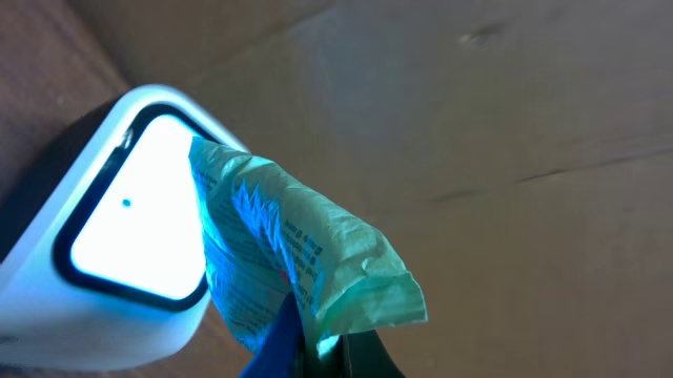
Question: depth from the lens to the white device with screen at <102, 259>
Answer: 13.1 cm.

